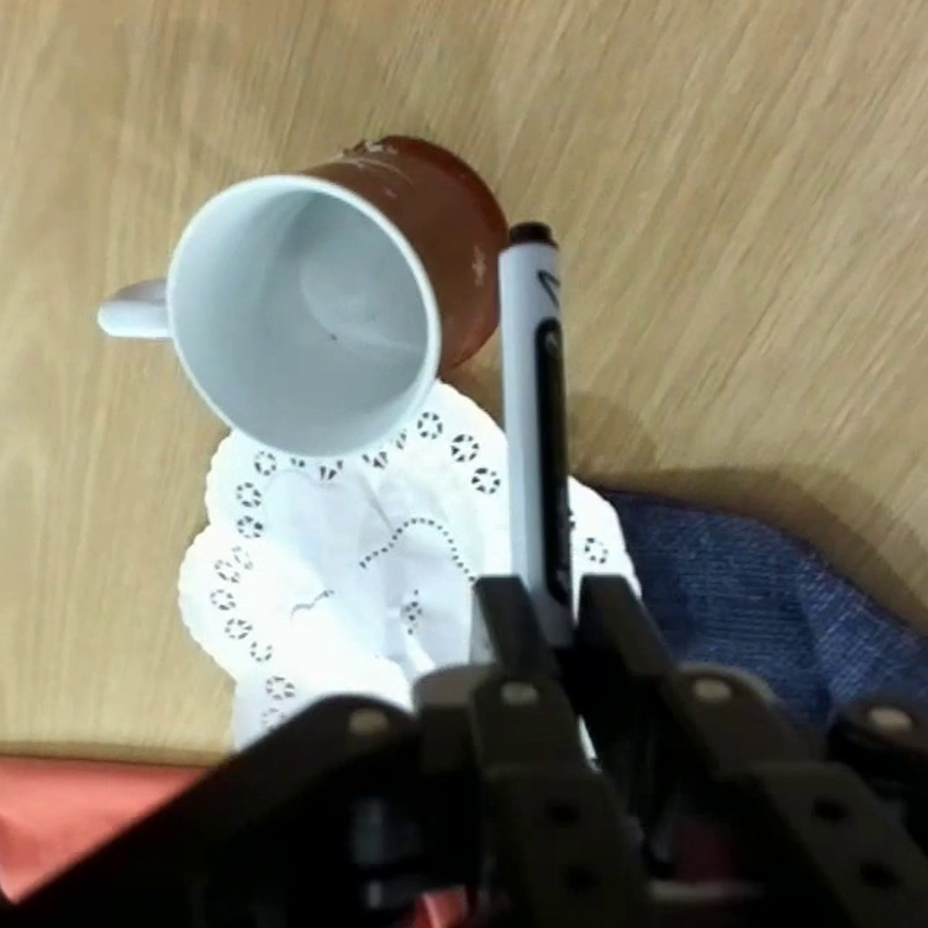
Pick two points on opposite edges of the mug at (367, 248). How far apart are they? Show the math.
Actual size: about 12.4 cm
Edges: (210, 406), (457, 159)
Size in the image = sqrt((457 - 210)^2 + (406 - 159)^2) = 349 px
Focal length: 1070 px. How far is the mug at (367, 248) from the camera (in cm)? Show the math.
Distance = focal length * actual size / size in the image = 1070 * 12.4 / 349 = 38.0 cm
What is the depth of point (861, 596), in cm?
36.5
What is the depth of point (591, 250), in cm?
38.0
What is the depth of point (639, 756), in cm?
13.4
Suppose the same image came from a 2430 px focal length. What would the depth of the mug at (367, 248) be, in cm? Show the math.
Distance = focal length * actual size / size in the image = 2430 * 12.4 / 349 = 86.3 cm
